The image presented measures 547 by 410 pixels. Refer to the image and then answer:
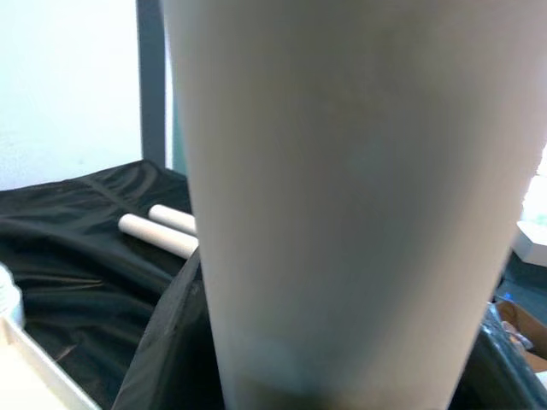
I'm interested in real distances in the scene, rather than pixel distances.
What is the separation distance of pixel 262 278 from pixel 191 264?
26 millimetres

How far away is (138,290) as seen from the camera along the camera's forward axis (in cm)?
36.6

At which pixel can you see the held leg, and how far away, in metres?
(342, 197), 0.047 metres

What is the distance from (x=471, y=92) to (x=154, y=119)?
0.788m

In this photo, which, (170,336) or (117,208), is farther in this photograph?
(117,208)

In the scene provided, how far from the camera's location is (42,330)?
0.954ft

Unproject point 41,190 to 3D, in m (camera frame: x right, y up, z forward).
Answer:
(-0.379, 0.020, 0.545)

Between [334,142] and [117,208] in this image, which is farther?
[117,208]

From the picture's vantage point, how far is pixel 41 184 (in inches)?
22.36

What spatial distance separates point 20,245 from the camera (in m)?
0.394

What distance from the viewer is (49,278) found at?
353 millimetres

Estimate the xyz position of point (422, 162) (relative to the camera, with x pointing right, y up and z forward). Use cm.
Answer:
(1.9, 0.5, 4.5)

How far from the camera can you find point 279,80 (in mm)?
44

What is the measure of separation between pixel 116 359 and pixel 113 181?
1.319 feet

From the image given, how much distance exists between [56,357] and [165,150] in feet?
1.925

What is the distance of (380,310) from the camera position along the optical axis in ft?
0.176

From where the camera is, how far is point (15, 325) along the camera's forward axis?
0.890 ft
